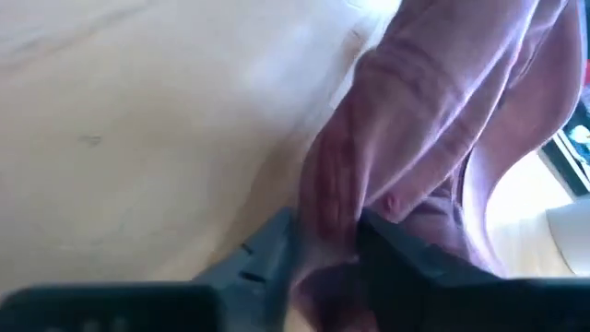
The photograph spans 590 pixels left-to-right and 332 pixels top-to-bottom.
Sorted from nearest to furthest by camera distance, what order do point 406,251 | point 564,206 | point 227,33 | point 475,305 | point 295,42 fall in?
point 475,305
point 406,251
point 227,33
point 295,42
point 564,206

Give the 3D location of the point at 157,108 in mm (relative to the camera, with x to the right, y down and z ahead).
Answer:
(-49, -20, 104)

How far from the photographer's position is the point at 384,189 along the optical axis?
0.358 ft

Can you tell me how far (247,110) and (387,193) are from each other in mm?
67

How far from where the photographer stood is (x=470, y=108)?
127mm

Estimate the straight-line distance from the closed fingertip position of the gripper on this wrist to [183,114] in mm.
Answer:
65

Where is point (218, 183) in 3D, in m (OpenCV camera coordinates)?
(-0.030, 0.006, 0.110)

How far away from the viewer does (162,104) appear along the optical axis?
4.17 inches

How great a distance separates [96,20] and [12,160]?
5.4cm

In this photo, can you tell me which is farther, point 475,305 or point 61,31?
point 61,31

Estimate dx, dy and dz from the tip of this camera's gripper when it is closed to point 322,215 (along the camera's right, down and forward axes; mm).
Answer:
(-3, -3, -11)

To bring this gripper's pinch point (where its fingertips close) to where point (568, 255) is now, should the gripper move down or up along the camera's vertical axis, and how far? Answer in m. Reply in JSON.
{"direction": "down", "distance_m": 0.085}

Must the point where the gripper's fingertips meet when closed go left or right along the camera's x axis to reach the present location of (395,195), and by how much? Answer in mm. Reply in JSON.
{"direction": "right", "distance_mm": 28}

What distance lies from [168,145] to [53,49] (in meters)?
0.04

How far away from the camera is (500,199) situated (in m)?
0.29

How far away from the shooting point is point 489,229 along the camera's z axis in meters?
0.25

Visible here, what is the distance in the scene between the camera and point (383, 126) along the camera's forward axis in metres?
0.10

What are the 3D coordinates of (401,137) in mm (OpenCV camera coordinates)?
(35, -10, 103)

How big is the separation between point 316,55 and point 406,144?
0.09 metres

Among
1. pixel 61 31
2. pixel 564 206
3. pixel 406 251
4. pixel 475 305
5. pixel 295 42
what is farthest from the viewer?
pixel 564 206

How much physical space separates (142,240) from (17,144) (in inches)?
1.59

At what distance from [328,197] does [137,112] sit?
0.07 metres

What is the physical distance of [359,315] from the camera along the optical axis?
10.2 cm

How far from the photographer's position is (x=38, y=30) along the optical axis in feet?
0.29

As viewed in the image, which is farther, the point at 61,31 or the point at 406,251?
the point at 61,31

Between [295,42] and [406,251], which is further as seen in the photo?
[295,42]

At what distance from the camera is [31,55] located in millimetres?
86
